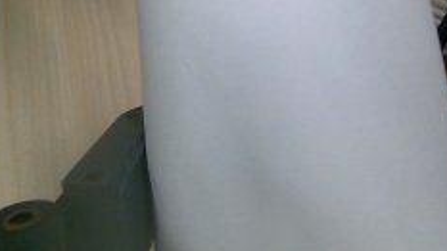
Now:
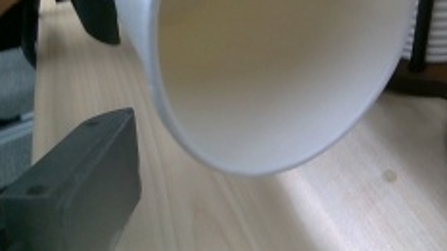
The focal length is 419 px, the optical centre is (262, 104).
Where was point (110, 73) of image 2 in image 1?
out of view
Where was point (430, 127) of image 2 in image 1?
hidden
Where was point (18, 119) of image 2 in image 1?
out of view
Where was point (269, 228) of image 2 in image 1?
hidden
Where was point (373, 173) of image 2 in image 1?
hidden
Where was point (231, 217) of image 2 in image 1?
hidden
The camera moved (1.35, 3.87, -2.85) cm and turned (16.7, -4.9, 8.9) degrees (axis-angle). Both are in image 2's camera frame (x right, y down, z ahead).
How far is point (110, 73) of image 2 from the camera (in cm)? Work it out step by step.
Match in image 1: out of view, so can't triangulate
Depth ≈ 26.2 cm
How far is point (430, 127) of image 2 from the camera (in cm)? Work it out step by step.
Match in image 1: hidden, so can't triangulate
Depth ≈ 19.2 cm
